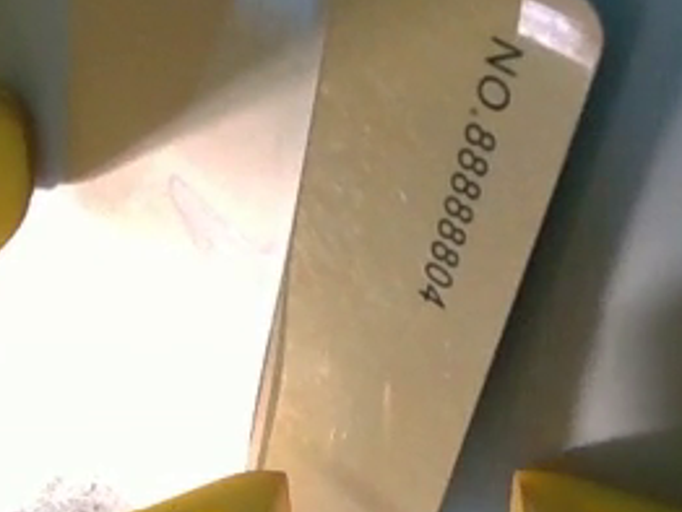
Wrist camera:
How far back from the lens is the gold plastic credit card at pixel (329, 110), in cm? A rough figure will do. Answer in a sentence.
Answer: The gold plastic credit card at pixel (329, 110) has a depth from the camera of 8 cm.
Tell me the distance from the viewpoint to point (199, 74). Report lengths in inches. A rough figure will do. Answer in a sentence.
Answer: The range from the camera to point (199, 74) is 4 in.
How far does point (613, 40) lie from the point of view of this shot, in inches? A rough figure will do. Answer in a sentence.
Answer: The depth of point (613, 40) is 3 in.
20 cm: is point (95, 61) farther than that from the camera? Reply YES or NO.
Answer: NO
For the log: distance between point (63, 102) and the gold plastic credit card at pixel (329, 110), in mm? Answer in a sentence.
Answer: The 3D distance between point (63, 102) and the gold plastic credit card at pixel (329, 110) comes to 40 mm.
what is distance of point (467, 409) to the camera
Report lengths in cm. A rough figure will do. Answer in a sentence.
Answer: Point (467, 409) sits 9 cm from the camera.
